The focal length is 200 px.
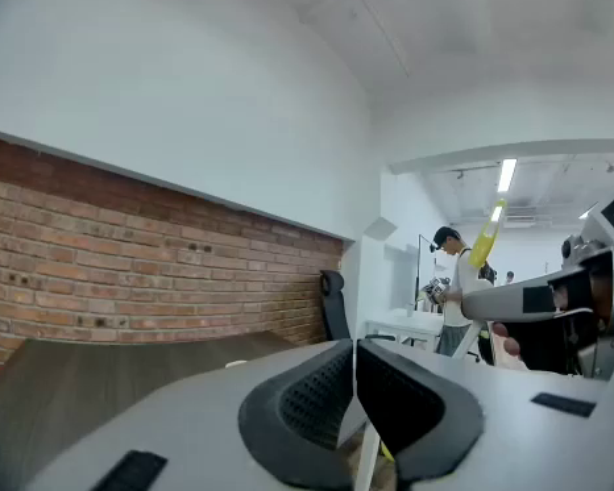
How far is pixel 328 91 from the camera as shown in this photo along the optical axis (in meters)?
1.376

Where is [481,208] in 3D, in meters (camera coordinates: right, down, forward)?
(4.376, -0.957, 3.773)

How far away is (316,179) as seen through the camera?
1299 mm

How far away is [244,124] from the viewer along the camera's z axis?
931mm

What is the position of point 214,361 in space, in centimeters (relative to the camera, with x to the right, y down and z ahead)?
(-38.2, 45.0, 72.4)

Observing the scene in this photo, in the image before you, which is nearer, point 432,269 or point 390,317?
point 390,317

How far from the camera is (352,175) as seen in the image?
5.202 feet

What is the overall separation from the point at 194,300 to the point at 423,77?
264.4 centimetres

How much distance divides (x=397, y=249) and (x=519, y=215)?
4225mm

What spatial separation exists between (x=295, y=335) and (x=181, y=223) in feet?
3.183

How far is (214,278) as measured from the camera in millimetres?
986

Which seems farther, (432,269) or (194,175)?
(432,269)

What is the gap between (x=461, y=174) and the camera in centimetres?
279.3

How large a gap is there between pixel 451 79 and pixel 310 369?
7.771ft

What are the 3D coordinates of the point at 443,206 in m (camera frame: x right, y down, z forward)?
(3.354, -1.006, 4.133)

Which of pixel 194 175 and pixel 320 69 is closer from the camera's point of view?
pixel 194 175

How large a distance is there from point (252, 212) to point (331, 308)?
2.441 feet

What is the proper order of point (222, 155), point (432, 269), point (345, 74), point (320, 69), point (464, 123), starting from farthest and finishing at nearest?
point (432, 269), point (345, 74), point (320, 69), point (464, 123), point (222, 155)

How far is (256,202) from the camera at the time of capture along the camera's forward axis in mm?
1000

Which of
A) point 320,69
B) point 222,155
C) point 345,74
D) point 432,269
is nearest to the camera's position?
point 222,155

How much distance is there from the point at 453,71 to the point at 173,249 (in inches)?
102.66

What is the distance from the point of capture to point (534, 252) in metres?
2.906

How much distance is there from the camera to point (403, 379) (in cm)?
6.7
